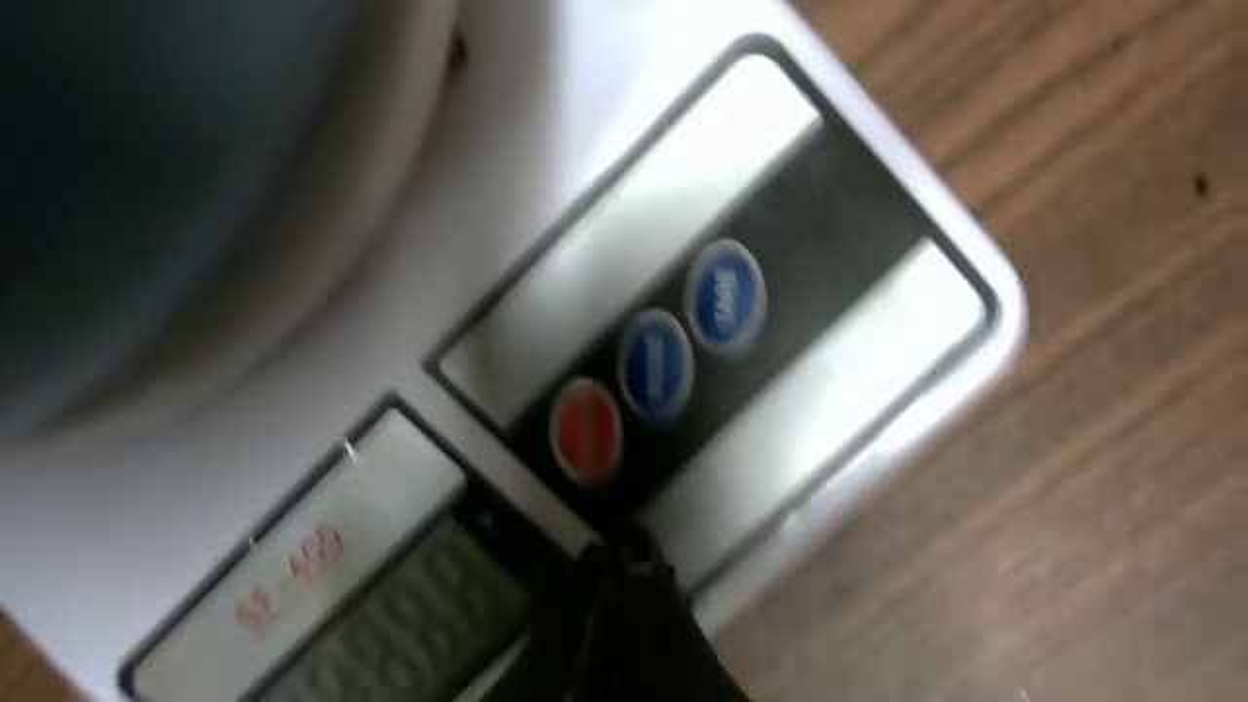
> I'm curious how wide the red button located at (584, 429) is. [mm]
To fit around the red button located at (584, 429), the fingers should spread 11 millimetres.
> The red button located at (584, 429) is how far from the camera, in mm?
The red button located at (584, 429) appears at a camera distance of 96 millimetres.
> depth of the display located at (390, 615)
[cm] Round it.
The camera sees the display located at (390, 615) at a depth of 10 centimetres.
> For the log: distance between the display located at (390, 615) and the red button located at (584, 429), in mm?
Measured in 3D, the distance from the display located at (390, 615) to the red button located at (584, 429) is 44 millimetres.
